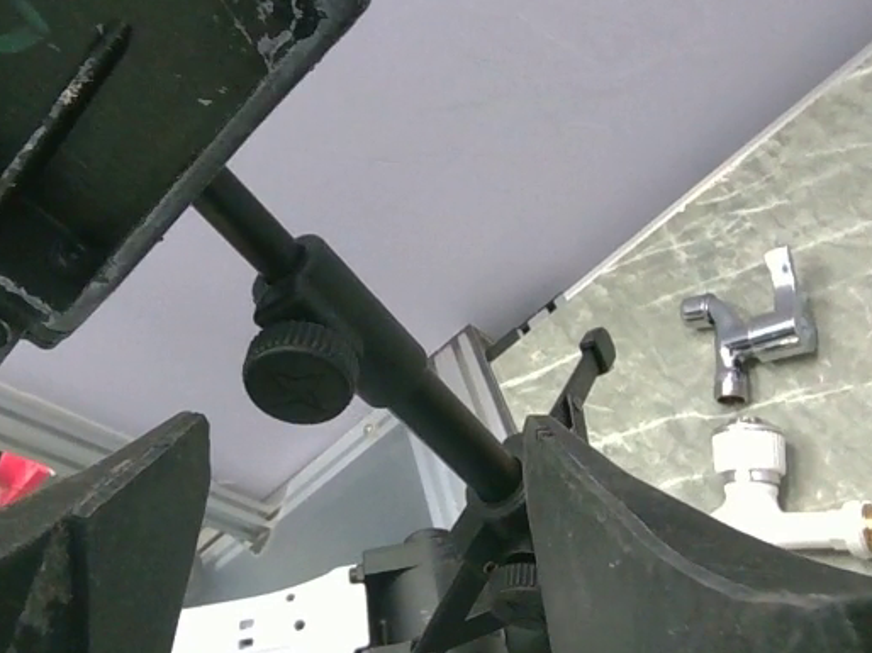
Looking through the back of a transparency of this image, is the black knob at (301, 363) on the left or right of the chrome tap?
right
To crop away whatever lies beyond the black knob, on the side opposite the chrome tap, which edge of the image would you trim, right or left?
left
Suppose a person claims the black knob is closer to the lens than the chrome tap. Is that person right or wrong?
right
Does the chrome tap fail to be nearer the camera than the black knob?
yes
